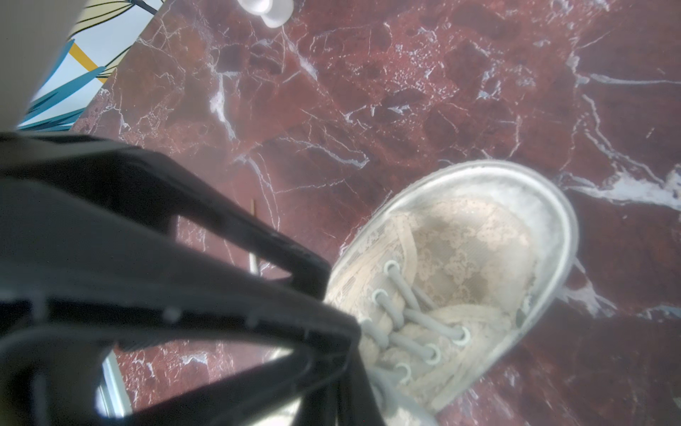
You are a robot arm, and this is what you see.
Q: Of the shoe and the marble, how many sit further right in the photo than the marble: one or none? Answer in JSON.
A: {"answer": "one"}
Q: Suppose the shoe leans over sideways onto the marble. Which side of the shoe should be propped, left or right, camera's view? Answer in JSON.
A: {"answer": "left"}
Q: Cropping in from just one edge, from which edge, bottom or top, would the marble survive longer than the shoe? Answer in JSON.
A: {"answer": "bottom"}
